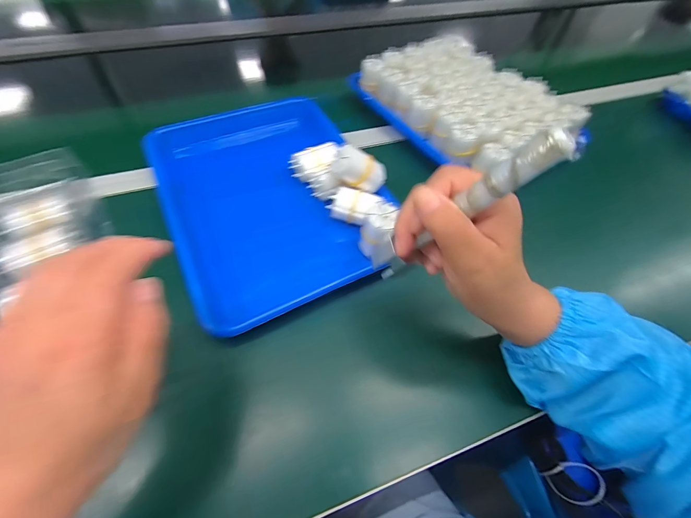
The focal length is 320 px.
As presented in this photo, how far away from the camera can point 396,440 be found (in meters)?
0.362

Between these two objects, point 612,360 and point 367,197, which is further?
point 367,197

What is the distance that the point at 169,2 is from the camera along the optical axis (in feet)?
3.549

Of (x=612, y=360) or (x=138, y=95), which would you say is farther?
(x=138, y=95)

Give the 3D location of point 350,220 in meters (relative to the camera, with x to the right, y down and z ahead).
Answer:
(0.006, -0.045, 0.376)

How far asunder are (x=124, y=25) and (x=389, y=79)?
112.5 cm

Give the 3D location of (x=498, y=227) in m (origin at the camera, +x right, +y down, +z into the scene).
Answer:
(0.096, -0.020, 0.199)

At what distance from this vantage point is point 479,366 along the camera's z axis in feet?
1.108

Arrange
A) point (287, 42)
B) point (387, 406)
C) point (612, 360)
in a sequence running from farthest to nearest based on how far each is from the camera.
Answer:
point (287, 42)
point (387, 406)
point (612, 360)

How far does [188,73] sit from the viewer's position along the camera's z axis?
135.8 centimetres

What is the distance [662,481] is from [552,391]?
9.6cm

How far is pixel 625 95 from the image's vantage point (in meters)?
0.656

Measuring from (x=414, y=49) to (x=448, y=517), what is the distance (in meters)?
0.697

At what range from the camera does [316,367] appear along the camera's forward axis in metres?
0.387

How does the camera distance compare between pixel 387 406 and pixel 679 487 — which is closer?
pixel 679 487

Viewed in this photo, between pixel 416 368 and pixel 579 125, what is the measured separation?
41.4cm

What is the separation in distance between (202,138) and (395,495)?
1.763ft

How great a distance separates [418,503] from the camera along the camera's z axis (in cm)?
38.5

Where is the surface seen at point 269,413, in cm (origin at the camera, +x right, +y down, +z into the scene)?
(-8.8, 17.8, 36.6)

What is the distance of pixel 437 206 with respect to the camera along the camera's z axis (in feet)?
0.627

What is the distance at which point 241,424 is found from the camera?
0.350 metres

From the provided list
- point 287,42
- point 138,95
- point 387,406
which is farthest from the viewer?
point 287,42

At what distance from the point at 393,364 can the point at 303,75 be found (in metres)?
1.614
